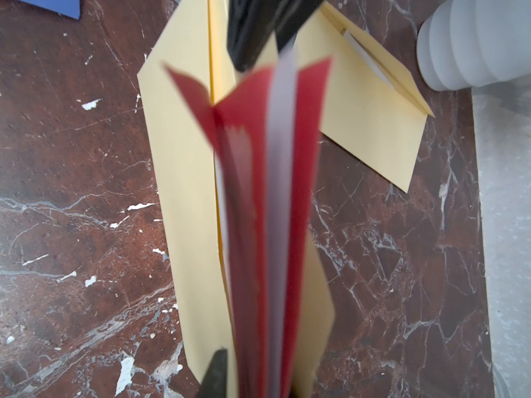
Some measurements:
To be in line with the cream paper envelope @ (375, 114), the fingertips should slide 16 cm to the right.
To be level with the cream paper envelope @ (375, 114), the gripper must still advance 25 cm.
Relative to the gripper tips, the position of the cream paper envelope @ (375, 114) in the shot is higher.
